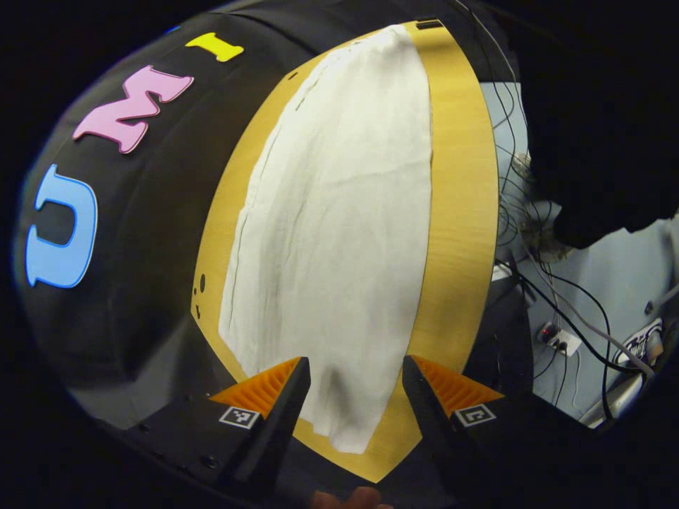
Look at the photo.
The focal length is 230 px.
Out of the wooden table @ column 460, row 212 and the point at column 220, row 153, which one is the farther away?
That's the point at column 220, row 153.

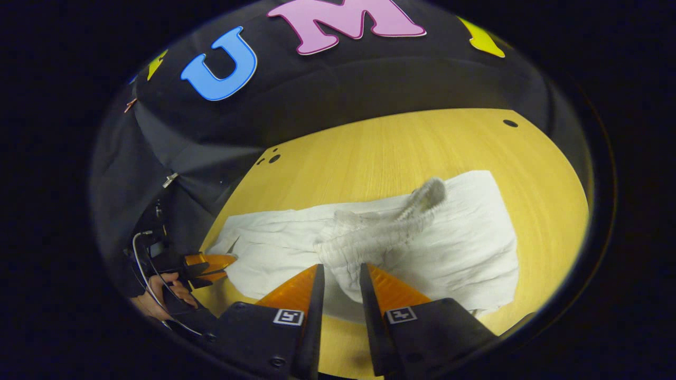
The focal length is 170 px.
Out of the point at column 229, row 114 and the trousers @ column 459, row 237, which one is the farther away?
That's the point at column 229, row 114.

